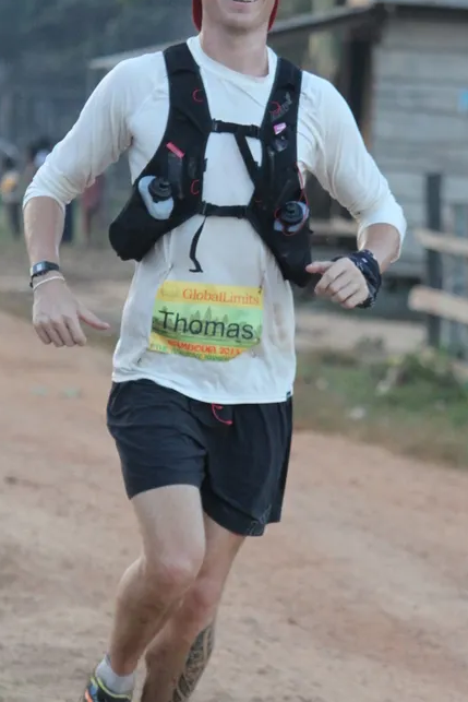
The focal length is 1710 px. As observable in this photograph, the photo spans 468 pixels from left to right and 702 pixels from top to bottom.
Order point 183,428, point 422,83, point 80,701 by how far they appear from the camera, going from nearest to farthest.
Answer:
1. point 183,428
2. point 80,701
3. point 422,83

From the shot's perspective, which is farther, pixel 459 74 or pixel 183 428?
pixel 459 74

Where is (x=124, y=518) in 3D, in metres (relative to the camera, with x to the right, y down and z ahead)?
(-0.52, 0.80, 8.23)

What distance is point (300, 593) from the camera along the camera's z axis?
724 centimetres

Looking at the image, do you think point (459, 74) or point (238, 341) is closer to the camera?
point (238, 341)

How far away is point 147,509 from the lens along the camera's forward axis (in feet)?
13.0

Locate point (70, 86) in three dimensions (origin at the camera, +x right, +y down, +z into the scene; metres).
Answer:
(-5.13, -8.27, 53.50)

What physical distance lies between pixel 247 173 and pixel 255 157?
0.04m

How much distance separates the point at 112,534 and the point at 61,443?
217 centimetres

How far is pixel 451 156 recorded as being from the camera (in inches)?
778

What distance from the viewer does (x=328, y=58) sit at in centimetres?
2294

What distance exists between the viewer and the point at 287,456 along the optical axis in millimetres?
4261

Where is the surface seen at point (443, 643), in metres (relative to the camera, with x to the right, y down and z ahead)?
(0.82, 1.15, 6.71)

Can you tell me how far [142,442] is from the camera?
3970 millimetres

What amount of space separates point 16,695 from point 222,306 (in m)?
2.02

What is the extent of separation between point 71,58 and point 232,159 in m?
46.3

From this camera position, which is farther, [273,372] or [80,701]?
[80,701]

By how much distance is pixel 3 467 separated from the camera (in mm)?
9074

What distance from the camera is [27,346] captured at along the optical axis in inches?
563

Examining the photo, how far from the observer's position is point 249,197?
3968 mm

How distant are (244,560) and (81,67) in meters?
43.7

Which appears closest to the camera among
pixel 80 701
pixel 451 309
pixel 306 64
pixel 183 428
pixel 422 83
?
pixel 183 428

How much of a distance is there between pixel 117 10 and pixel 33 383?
3689 centimetres
